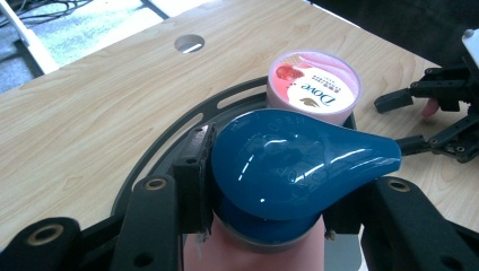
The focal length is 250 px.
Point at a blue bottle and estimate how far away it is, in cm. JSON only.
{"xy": [294, 169], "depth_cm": 7.3}
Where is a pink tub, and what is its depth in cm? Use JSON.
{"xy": [313, 85], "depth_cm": 24.9}
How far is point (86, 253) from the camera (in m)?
0.06
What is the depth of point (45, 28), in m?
1.48
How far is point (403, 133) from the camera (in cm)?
30.7
